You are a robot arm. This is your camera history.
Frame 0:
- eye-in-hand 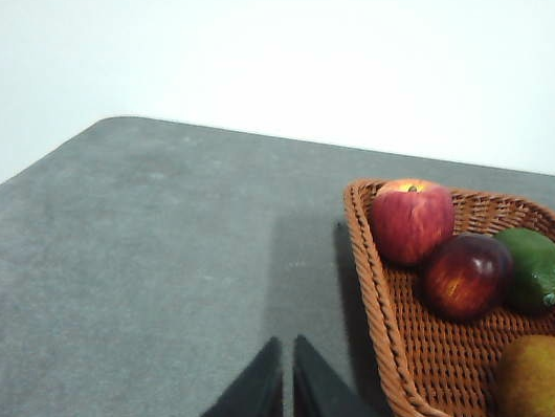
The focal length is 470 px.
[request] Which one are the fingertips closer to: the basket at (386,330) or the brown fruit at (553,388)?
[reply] basket
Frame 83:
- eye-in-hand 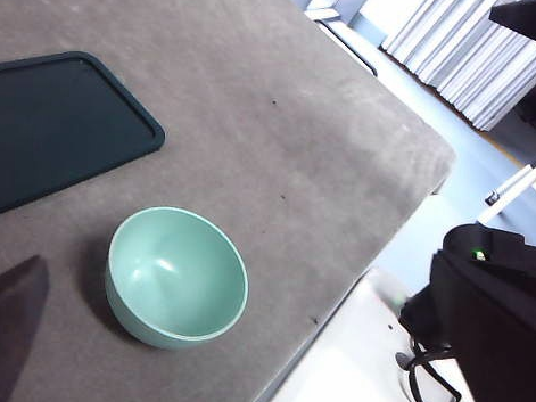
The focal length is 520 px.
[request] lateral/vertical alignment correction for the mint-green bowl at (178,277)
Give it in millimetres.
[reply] 58 left, 205 down
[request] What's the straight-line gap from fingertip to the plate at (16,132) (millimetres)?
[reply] 432
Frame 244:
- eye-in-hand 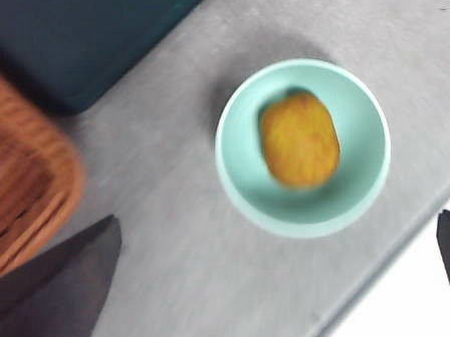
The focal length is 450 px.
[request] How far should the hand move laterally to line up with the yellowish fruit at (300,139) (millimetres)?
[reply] 13 right
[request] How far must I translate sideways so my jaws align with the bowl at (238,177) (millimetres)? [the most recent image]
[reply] 31 left
